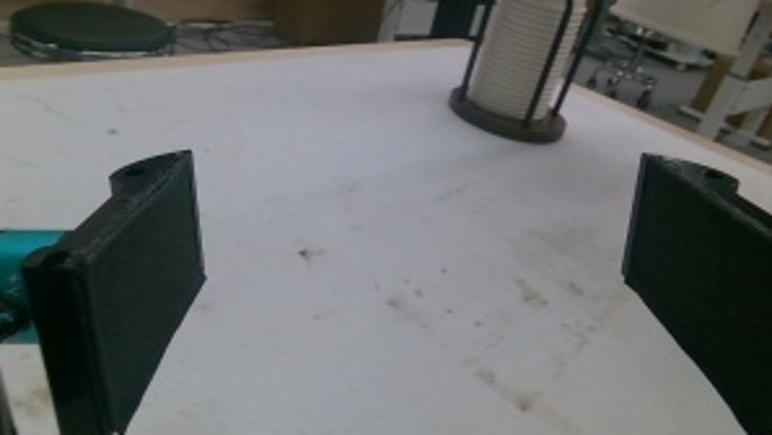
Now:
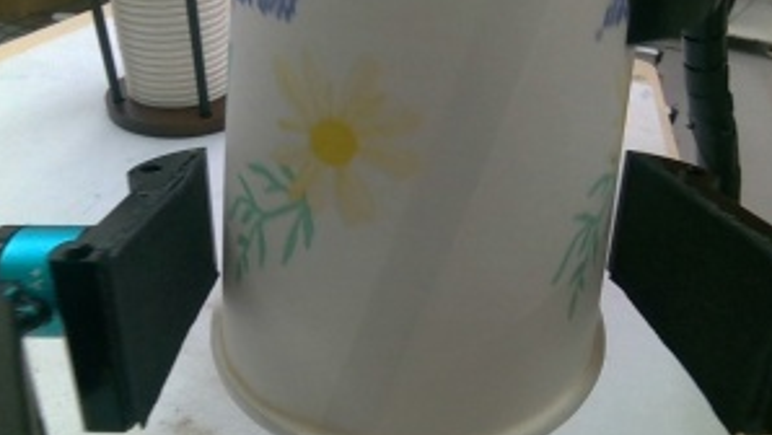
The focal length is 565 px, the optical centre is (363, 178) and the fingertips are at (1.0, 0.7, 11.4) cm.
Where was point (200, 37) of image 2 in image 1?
[549, 71]
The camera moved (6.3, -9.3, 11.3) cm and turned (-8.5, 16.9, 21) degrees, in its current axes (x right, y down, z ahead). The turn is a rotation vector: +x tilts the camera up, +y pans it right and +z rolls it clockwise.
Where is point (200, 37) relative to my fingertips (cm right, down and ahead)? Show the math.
In image 1: (549, 71)
Lens distortion: small
Corrected for the turn = (549, 71) rotated by (8.5, -16.9, -21) degrees = (318, -42)
Shift in x = 318 - 200 = 118 px
Pixels from centre = 318 - 363 = -45 px
Depth = (focal length · move right - pixels from centre · move ahead) / shift = (565 · 6.3 - (-45) · 11.3) / 118 = (3559.5 - (-508.5)) / 118 = 4068 / 118 = 34.5 cm
Right of the camera = (x - centre x) · depth / focal length = (200 - 363) · 34.5 / 565 = -10.0 cm
Down from the camera = (y - centre y) · depth / focal length = (37 - 178) · 34.5 / 565 = -8.6 cm
From the fingertips = (right, down, depth) - fingertips = (-10.0, -8.6, 34.5) - (1.0, 0.7, 11.4) = (-11.0, -9.3, 23.1) cm
Between the fingers? no
